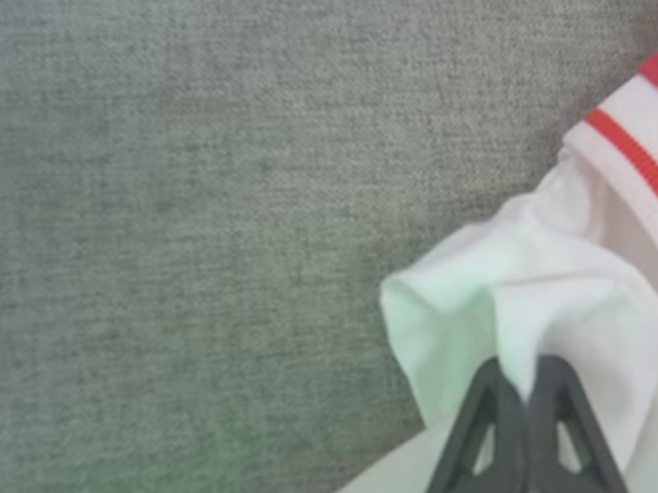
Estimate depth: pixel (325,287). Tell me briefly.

Maybe 12.3 cm.

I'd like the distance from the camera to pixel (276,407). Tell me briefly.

It's about 12.0 cm away.

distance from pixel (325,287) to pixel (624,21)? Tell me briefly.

Looks like 7.7 cm.

